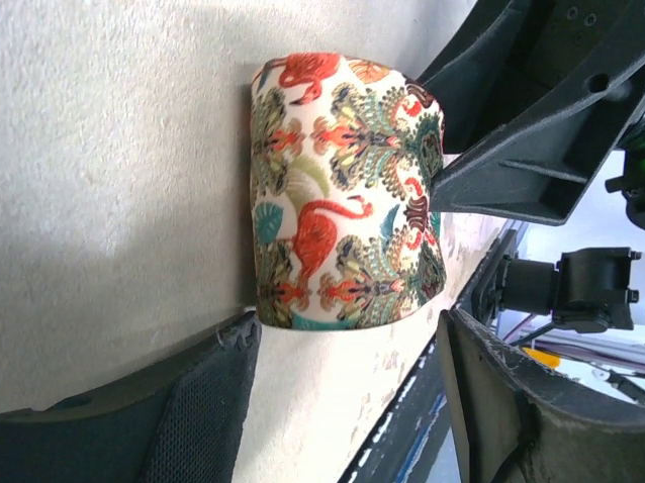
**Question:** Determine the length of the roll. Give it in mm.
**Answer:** 77 mm

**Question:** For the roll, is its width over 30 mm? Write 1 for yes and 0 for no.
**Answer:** 1

